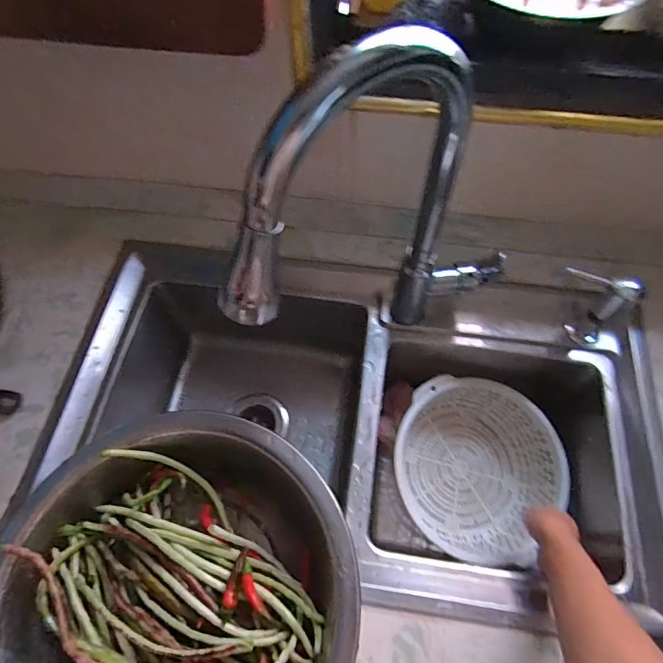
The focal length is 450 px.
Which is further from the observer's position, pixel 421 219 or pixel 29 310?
pixel 29 310

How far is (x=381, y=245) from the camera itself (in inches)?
26.25

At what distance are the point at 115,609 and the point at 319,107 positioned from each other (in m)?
0.478

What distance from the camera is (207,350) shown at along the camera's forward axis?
775 millimetres

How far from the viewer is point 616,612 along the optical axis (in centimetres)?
34.8

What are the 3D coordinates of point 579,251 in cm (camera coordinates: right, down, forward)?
(33.7, -10.8, 60.4)

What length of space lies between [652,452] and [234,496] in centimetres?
49.5

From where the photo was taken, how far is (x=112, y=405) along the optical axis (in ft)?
1.935

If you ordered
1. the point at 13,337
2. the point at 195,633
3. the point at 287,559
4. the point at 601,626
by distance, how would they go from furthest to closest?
the point at 13,337 > the point at 287,559 > the point at 195,633 > the point at 601,626

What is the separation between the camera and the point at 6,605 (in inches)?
15.31

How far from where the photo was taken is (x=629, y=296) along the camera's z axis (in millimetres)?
527

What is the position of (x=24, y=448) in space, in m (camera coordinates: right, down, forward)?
(-0.371, 0.142, 0.539)

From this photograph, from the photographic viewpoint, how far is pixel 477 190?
0.601 m

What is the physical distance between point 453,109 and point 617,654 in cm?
40.9

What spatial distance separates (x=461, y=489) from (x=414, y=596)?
23.8 cm

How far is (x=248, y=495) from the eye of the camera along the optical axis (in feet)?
1.594

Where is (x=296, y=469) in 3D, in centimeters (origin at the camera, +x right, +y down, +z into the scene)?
(-3.4, 13.4, 43.3)

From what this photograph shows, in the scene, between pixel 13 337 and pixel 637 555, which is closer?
pixel 637 555

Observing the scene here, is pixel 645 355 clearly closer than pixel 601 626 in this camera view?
No

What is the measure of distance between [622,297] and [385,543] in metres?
0.471

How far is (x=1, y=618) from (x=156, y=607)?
0.125m

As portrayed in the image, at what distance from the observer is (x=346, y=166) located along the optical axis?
1.845ft

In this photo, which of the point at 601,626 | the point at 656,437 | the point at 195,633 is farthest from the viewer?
the point at 656,437
